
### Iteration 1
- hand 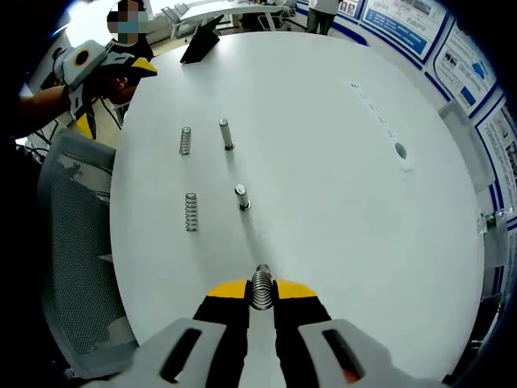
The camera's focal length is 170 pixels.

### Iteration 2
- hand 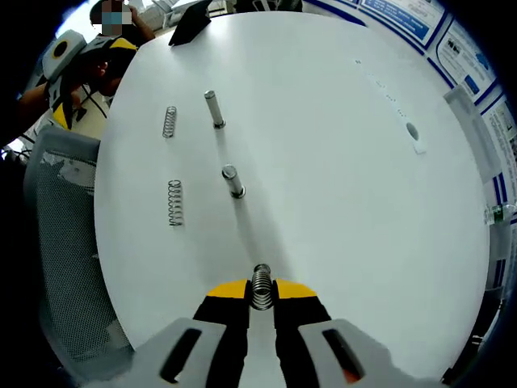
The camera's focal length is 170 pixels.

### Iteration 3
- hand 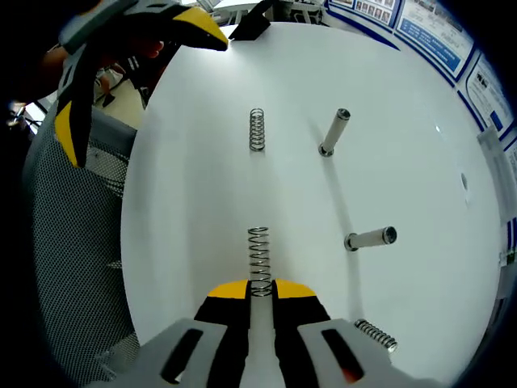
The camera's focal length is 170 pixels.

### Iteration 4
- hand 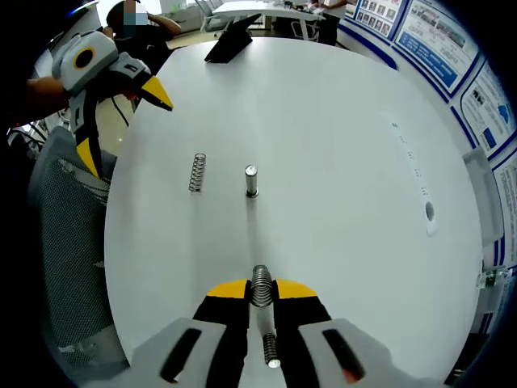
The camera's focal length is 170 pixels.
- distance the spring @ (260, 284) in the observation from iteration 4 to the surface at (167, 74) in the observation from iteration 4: 20.1 in
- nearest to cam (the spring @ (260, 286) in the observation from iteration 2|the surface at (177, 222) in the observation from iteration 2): the spring @ (260, 286) in the observation from iteration 2
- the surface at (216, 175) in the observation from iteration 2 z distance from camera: 7.4 in
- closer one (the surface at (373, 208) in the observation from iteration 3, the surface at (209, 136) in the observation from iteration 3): the surface at (373, 208) in the observation from iteration 3
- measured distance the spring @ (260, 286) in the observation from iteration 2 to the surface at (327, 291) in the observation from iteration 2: 3.9 in
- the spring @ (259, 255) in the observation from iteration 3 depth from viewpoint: 5.4 in
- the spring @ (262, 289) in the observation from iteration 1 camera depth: 4.2 in
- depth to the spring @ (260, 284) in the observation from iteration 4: 4.4 in
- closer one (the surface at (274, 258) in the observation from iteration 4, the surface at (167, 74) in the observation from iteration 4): the surface at (274, 258) in the observation from iteration 4
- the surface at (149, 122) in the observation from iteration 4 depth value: 9.8 in
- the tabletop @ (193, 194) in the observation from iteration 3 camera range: 6.2 in
